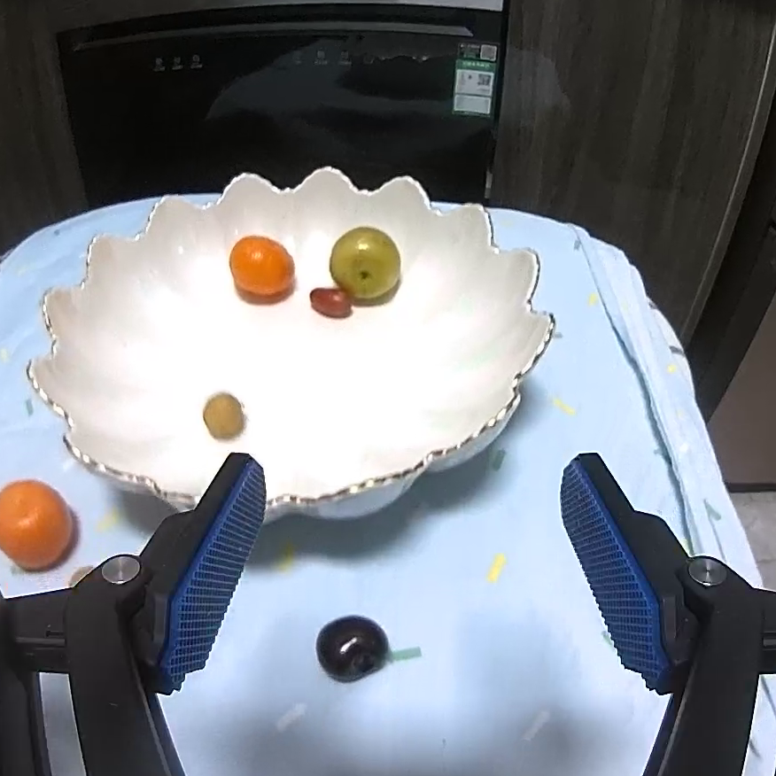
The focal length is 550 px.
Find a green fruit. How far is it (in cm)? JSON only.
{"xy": [362, 256], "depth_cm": 34.9}
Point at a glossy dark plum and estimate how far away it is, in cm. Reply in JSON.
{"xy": [353, 647], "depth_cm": 17.9}
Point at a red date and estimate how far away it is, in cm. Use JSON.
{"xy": [328, 299], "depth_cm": 35.4}
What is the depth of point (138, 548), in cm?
22.3
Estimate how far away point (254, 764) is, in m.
0.149
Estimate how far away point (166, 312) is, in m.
0.346
